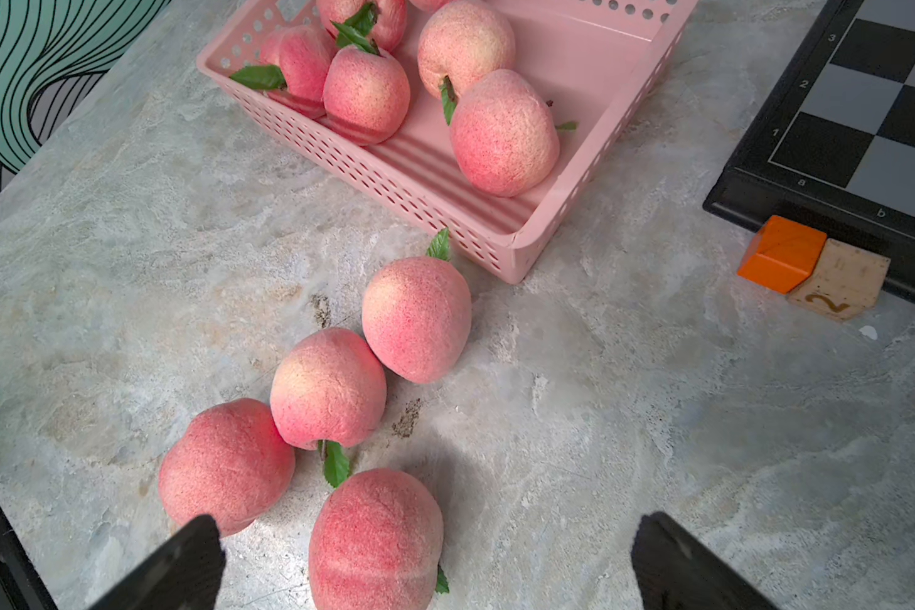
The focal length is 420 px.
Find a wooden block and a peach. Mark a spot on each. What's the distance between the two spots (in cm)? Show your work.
Wooden block: at (842, 288), depth ≈ 23.5 cm
Peach: at (378, 528), depth ≈ 21.7 cm
Difference in the image plane ≈ 28.1 cm
Depth difference = 23.5 − 21.7 = 1.8 cm
Total distance = √(difference in the image plane² + depth difference²) = √(28.1² + 1.8²) = 28.2 cm
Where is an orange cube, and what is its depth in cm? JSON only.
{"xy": [787, 246], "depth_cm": 24.9}
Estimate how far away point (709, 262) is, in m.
0.284
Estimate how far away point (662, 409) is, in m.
0.262
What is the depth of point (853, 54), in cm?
26.8
